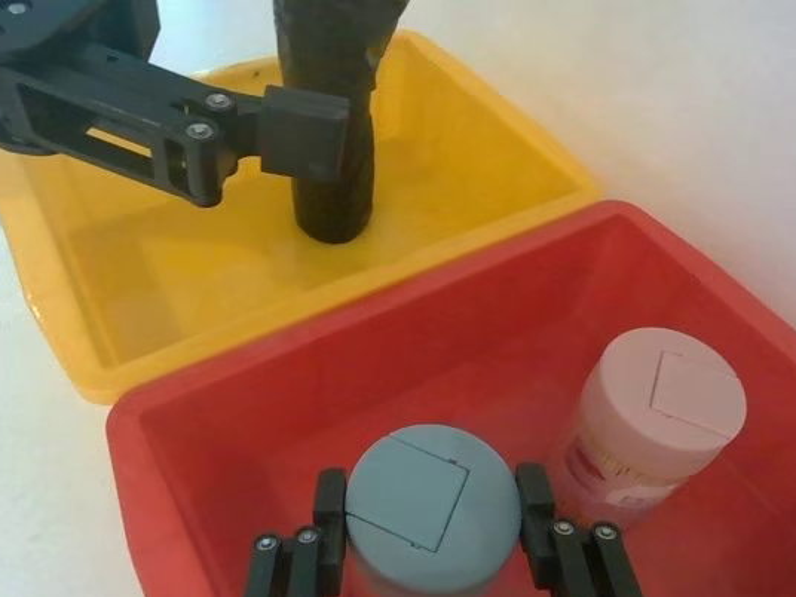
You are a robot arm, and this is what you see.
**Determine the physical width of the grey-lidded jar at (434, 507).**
4.8 centimeters

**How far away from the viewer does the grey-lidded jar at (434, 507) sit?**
16.3 centimeters

